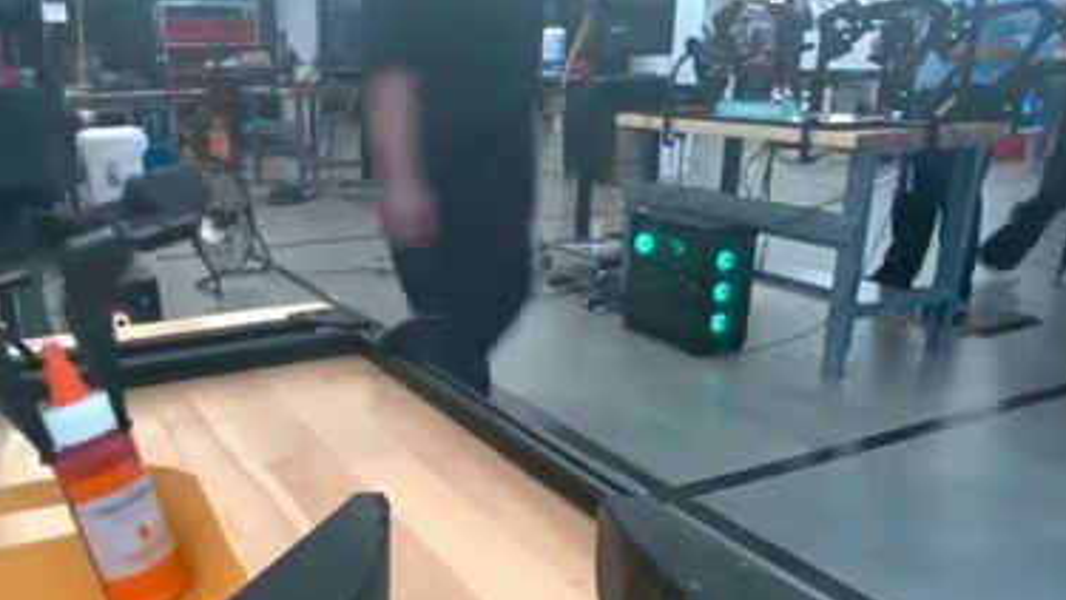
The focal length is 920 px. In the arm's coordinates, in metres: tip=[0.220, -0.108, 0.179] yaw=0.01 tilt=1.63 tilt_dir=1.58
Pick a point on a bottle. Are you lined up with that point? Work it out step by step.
Bottle: at (112, 504)
Going straight down, the gripper lands: below the picture
Gap right in the picture ≈ -0.125 m
Gap up in the picture ≈ 0.232 m
Picture right, in the arm's axes = (cos(yaw), sin(yaw)) = (cos(0.01), sin(0.01)) = (1.000, 0.010)
Picture up, in the arm's axes = (-sin(yaw), cos(yaw)) = (-0.010, 1.000)
Move = gap right × picture right + gap up × picture up = -0.125 × (1.000, 0.010) + 0.232 × (-0.010, 1.000) = (-0.127, 0.231) m
New position = tip + move = (0.220, -0.108) + (-0.127, 0.231) = (0.093, 0.123) m
Distance to move = √((-0.127)² + 0.231²) = 0.264 m
Lined up (within 0.02 m)? 0.264 ≥ 0.02, so no
